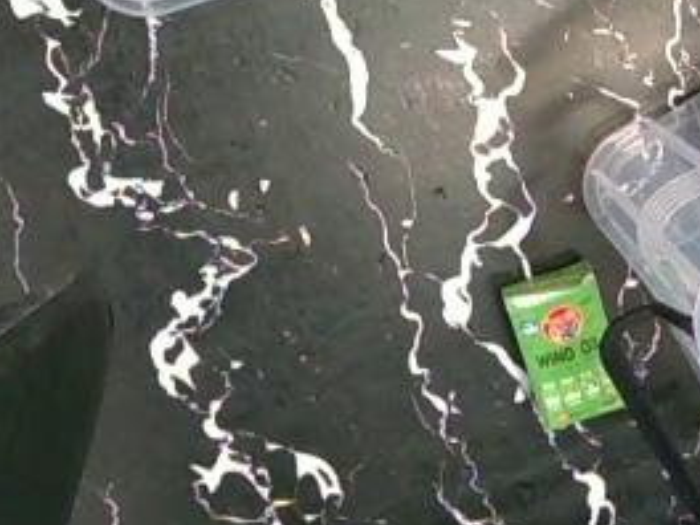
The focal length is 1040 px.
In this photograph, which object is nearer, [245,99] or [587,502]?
[245,99]

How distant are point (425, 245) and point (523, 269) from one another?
4.0cm

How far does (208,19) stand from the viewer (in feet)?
1.127

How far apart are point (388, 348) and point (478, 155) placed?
82 millimetres

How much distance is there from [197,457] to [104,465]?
0.113ft

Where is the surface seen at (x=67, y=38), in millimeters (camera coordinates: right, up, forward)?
(-92, 73, 342)

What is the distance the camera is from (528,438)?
0.422m

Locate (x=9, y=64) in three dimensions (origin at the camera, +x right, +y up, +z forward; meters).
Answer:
(-0.111, 0.065, 0.343)

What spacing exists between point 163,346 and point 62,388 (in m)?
0.256

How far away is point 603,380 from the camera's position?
1.283ft

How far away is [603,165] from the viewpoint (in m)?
0.365

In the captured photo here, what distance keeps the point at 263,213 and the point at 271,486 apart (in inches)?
4.47

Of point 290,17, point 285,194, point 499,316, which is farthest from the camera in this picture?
point 499,316

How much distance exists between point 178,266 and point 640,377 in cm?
18.7

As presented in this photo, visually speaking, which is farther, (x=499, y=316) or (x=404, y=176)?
(x=499, y=316)

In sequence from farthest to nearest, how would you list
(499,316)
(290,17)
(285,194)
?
1. (499,316)
2. (285,194)
3. (290,17)

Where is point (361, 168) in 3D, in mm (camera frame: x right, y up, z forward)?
(5, 34, 369)

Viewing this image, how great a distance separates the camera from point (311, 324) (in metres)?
0.392

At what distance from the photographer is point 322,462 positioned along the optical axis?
416mm

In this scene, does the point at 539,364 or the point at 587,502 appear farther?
the point at 587,502

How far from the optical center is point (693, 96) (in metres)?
0.372

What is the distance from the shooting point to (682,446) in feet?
1.419

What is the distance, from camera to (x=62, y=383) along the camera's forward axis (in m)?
0.135
